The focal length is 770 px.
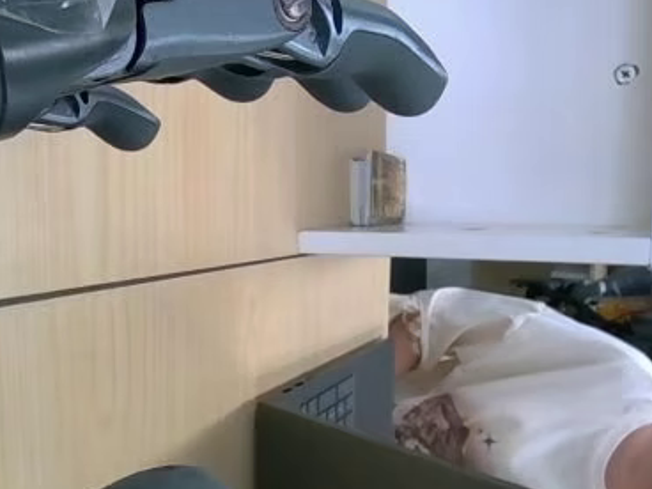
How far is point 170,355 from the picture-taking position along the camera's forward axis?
0.430m

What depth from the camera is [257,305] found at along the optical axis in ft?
1.709

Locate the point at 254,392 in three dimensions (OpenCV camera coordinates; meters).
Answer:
(-0.050, 0.102, 0.518)

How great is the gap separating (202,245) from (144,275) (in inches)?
2.39

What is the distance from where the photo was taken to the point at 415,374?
107.9 centimetres

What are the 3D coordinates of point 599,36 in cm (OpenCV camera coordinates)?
(21.0, -16.1, 63.4)

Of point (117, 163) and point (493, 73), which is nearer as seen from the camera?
point (117, 163)

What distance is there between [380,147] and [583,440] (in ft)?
1.505

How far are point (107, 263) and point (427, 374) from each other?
2.475 feet

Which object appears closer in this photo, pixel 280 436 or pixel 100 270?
pixel 100 270

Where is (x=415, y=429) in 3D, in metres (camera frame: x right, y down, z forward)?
(0.114, 0.246, 1.018)

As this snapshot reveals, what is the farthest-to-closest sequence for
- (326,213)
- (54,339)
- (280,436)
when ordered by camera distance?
(326,213)
(280,436)
(54,339)

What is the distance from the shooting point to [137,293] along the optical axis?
0.400m

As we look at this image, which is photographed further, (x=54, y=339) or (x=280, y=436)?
(x=280, y=436)

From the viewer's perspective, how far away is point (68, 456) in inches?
13.90

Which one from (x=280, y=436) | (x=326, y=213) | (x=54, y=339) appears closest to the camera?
(x=54, y=339)

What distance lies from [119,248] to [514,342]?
73.5 cm

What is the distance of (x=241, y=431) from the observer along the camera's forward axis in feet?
1.651

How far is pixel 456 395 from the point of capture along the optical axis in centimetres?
101.1

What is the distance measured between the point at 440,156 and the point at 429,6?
0.132 m

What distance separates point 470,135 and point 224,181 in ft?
0.918

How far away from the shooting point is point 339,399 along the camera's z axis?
2.023ft

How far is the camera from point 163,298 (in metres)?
0.421
